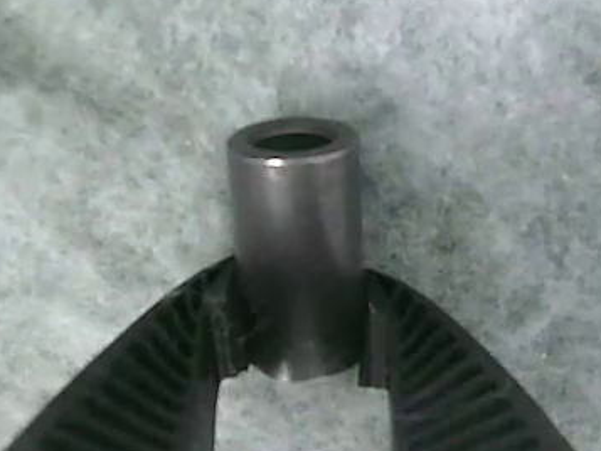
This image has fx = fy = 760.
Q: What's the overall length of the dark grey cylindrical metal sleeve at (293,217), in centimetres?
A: about 3.9 cm
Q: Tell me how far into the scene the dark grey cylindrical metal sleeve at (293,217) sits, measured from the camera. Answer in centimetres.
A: about 10.2 cm
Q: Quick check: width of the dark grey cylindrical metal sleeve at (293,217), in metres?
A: about 0.018 m
